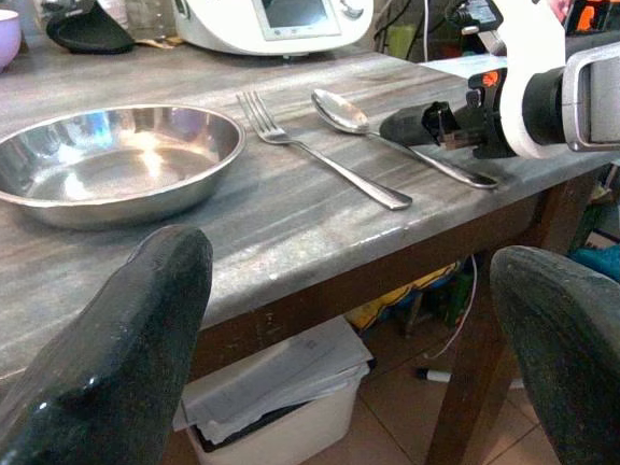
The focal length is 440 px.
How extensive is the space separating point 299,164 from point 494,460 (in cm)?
82.9

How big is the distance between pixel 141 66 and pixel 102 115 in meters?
0.312

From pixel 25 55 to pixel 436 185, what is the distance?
641 millimetres

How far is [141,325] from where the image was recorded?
65 millimetres

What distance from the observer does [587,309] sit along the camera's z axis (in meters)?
0.068

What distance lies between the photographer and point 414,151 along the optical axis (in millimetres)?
348

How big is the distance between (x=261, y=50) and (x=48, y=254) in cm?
42.8

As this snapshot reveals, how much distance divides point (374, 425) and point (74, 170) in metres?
0.824

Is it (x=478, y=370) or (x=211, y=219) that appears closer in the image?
(x=211, y=219)

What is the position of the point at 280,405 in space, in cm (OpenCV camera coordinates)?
(-4.7, 27.9, 70.3)

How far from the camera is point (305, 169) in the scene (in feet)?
1.062

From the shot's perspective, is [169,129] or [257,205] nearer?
[257,205]

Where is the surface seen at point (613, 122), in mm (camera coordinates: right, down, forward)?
(157, -57, 217)

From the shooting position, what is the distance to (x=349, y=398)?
2.633ft

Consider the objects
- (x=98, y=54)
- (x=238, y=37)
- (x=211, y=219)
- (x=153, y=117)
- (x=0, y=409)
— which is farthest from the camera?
(x=98, y=54)

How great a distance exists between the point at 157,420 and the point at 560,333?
0.070 meters

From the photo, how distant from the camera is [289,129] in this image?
39.2 cm

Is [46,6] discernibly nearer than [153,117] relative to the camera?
No

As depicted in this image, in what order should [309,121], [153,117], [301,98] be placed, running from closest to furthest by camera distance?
1. [153,117]
2. [309,121]
3. [301,98]

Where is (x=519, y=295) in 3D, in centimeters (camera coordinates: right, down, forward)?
(4.3, 1.3, 8.7)

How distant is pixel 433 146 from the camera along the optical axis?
35.9 cm

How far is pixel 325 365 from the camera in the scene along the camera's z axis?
2.418ft

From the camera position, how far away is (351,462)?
0.858 meters
